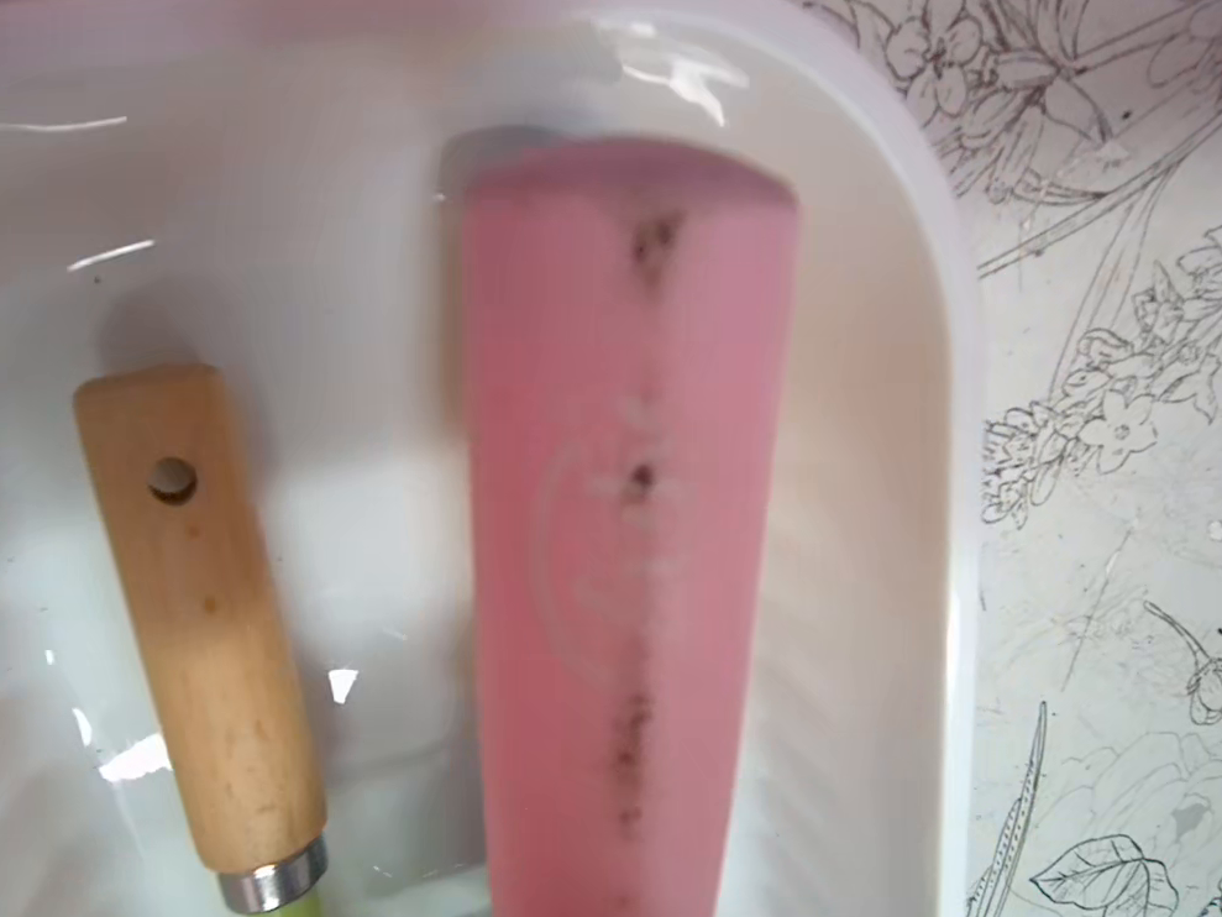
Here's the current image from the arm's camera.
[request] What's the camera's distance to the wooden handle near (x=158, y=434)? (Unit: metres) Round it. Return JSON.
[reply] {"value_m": 0.13}
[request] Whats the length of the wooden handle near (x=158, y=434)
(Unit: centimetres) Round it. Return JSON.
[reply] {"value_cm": 8}
